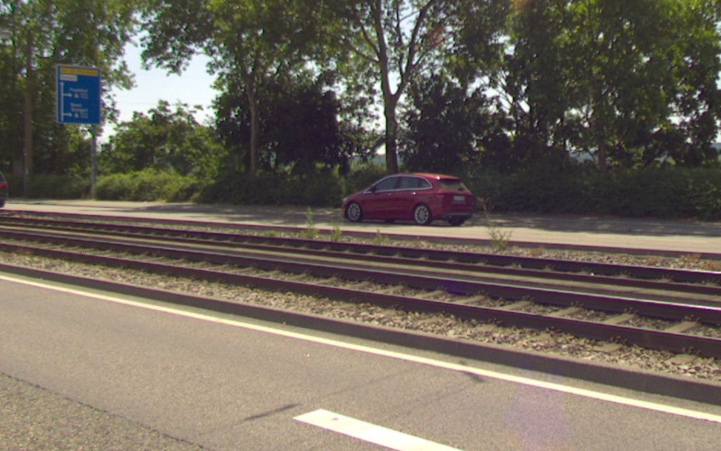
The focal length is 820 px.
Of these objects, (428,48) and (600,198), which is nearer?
(600,198)

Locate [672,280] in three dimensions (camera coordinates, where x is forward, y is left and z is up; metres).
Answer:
(11.19, -4.37, -0.75)

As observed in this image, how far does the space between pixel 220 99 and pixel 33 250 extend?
31681 millimetres

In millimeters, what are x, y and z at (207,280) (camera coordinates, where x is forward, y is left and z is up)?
(11589, 2068, -709)

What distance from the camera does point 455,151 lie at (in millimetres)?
32678

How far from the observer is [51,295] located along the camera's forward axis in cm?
1065

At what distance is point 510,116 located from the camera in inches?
1565

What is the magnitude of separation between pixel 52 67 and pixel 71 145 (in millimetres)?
10582

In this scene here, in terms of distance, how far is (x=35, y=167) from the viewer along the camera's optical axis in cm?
7010

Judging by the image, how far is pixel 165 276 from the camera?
40.5 ft

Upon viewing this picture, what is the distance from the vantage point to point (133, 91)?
63.9m

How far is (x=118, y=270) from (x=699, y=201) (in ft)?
59.4

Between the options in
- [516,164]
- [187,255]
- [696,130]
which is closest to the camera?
[187,255]

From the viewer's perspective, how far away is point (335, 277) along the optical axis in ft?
38.8

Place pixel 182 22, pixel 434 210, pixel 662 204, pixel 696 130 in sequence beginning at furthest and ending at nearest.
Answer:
pixel 182 22 → pixel 696 130 → pixel 662 204 → pixel 434 210

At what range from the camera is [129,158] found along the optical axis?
227 ft

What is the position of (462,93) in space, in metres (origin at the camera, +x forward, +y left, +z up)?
(36.05, -4.62, 5.74)

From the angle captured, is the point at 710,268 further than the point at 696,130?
No

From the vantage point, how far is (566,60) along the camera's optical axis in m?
28.3

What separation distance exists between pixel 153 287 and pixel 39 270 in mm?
2476

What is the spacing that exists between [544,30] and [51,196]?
38655 millimetres

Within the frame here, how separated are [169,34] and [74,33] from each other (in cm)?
2028
